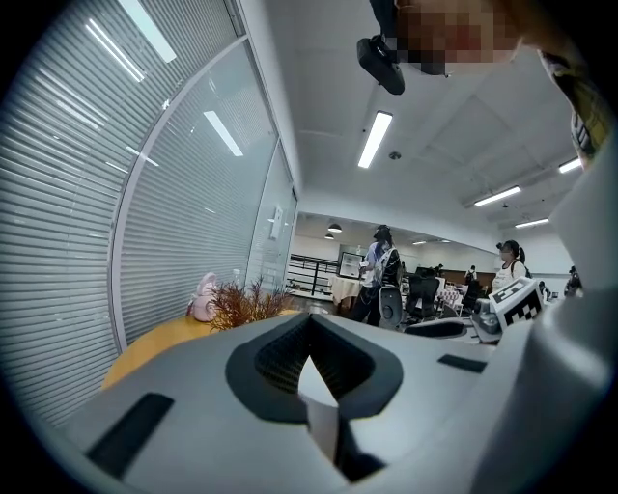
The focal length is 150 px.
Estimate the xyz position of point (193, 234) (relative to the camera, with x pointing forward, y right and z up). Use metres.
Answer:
(0.627, -0.590, 0.051)

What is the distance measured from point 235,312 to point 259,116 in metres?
1.382

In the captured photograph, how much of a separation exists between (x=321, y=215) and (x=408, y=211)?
94.64 inches

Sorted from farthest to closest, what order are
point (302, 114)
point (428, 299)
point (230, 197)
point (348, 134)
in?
point (348, 134) > point (302, 114) > point (428, 299) > point (230, 197)

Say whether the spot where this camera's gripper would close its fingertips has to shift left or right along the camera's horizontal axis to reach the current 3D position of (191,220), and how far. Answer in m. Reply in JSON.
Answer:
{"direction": "left", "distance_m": 0.590}

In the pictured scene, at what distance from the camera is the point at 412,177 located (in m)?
3.287

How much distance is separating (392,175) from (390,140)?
127.0cm

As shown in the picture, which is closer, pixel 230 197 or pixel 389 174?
pixel 230 197

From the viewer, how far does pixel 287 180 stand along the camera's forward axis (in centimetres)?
215.4

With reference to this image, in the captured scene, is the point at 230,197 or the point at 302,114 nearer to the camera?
the point at 230,197

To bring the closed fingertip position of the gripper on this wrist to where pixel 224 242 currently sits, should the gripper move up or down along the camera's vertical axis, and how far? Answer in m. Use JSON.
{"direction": "up", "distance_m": 0.069}

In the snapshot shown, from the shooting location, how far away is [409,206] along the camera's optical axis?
11.295 feet

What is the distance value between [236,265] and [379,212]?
11.491 ft

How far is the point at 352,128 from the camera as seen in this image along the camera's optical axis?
7.660 feet

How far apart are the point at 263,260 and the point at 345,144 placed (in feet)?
9.669

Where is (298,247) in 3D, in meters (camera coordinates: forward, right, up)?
(4.694, -0.348, -0.082)

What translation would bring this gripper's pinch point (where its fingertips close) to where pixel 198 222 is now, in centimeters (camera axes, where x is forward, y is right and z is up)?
(53.9, -58.8, 17.2)

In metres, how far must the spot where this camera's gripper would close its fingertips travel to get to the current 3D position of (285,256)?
3.013

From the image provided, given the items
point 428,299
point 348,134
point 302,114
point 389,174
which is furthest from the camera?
point 389,174

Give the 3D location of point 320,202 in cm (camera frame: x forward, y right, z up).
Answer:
(351.0, 25.9, 106.3)

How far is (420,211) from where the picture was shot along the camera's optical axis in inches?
134.82

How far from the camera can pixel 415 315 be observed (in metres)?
1.949

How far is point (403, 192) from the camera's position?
3464 mm

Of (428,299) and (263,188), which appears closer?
(263,188)

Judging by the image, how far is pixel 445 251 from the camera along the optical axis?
423.7 centimetres

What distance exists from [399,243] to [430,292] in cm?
312.0

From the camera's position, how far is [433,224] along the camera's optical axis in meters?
3.392
